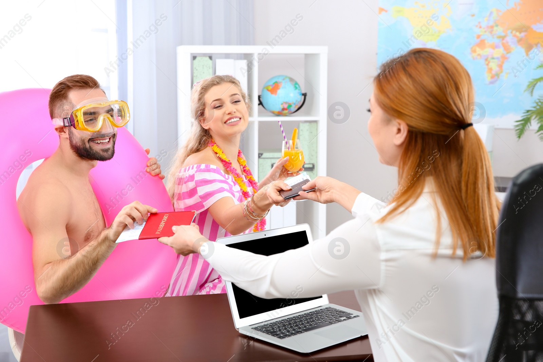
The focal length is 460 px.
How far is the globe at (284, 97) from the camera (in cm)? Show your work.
Endpoints: (259, 95), (304, 95)
True size ≈ 29.4 cm
Apparent size = 304 - 259 = 45 px
Depth = focal length × true size / apparent size = 460 × 29.4 / 45 = 300.5 cm
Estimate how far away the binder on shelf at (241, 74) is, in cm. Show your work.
Endpoints: (246, 60), (247, 93)
True size ≈ 21.5 cm
Apparent size = √((247 - 246)² + (93 - 60)²) = 33 px
Depth = focal length × true size / apparent size = 460 × 21.5 / 33 = 299.7 cm
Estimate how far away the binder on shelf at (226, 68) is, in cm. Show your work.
Endpoints: (215, 67), (234, 67)
True size ≈ 11.9 cm
Apparent size = 234 - 215 = 19 px
Depth = focal length × true size / apparent size = 460 × 11.9 / 19 = 288.1 cm
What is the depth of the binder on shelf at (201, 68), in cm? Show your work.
Endpoints: (194, 56), (194, 83)
True size ≈ 17.3 cm
Apparent size = 83 - 56 = 27 px
Depth = focal length × true size / apparent size = 460 × 17.3 / 27 = 294.7 cm
